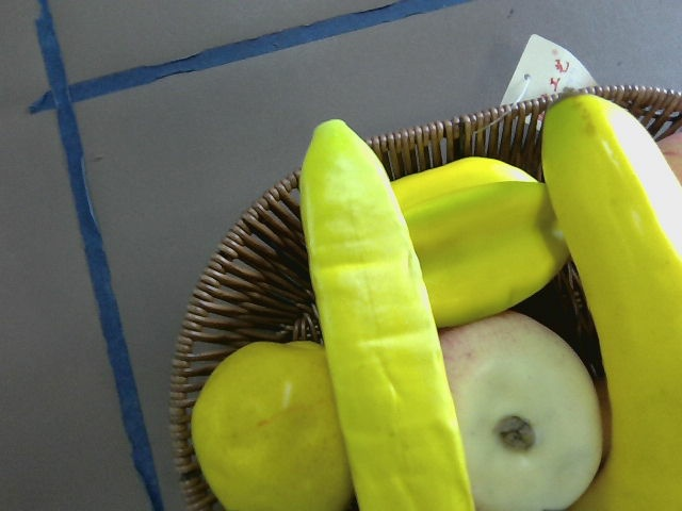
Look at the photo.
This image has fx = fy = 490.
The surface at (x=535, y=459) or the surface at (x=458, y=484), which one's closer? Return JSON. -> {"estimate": "surface at (x=458, y=484)"}
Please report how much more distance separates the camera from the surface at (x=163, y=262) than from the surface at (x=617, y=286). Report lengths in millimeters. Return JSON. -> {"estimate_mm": 92}
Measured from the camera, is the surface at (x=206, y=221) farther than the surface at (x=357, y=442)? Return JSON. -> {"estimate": true}
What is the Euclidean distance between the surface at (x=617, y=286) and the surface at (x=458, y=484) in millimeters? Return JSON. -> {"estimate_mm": 80}
